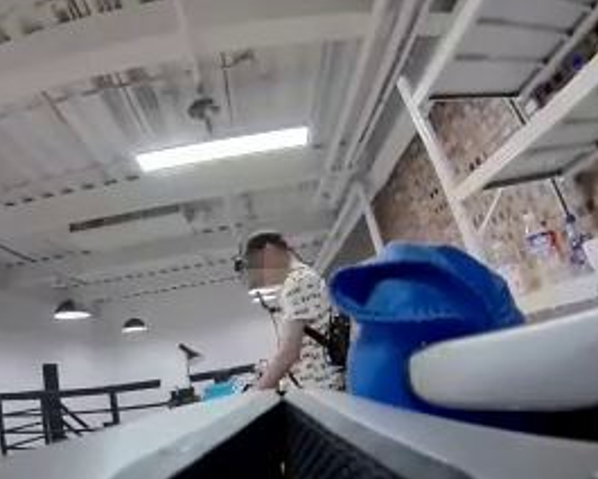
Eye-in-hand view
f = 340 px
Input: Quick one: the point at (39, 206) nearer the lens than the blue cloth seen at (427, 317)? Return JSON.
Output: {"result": false}
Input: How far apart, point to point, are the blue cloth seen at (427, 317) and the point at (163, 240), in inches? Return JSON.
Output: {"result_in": 174.0}
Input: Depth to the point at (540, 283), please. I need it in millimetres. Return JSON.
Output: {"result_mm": 978}
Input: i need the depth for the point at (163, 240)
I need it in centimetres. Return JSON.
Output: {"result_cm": 416.5}
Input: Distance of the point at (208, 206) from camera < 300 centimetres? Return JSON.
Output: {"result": false}
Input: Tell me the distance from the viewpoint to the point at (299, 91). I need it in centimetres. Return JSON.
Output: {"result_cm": 254.8}
